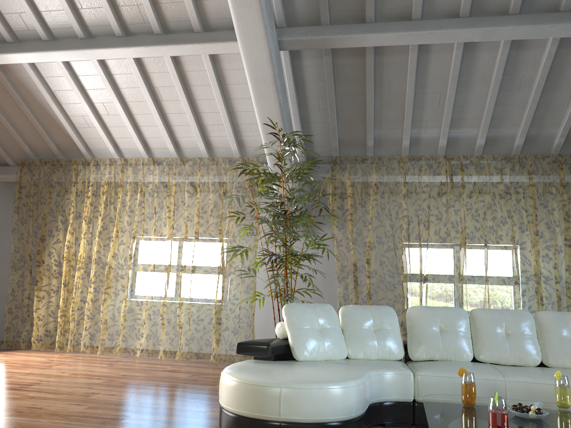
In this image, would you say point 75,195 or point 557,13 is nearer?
point 557,13

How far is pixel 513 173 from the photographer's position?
10897 millimetres

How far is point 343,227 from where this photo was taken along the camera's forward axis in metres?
12.5

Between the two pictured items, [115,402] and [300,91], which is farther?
[300,91]

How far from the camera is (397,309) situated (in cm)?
1136

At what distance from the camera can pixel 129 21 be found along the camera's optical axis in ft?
16.6

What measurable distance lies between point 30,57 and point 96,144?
162 cm

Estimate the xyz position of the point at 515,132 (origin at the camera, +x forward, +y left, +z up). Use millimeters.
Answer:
(5674, -2639, 937)

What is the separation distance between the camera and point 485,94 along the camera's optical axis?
5.29 metres

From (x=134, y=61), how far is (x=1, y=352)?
3.91 m

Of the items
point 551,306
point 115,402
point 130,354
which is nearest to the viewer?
point 115,402

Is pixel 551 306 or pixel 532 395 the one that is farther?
pixel 551 306

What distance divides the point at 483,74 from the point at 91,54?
160 inches

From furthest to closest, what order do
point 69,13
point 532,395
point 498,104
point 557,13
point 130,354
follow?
1. point 130,354
2. point 498,104
3. point 69,13
4. point 557,13
5. point 532,395

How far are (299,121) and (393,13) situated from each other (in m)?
1.65

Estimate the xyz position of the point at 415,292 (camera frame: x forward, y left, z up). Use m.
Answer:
(11.34, -2.99, -1.80)

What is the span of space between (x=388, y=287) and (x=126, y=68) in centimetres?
802

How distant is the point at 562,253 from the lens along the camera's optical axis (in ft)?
32.9

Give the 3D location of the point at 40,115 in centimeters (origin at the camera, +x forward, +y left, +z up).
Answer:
(635, 315, 126)

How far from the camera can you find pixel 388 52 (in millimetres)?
5003

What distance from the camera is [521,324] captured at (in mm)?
3746

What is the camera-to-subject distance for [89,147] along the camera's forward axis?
6.76 meters

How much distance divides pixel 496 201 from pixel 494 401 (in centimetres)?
996
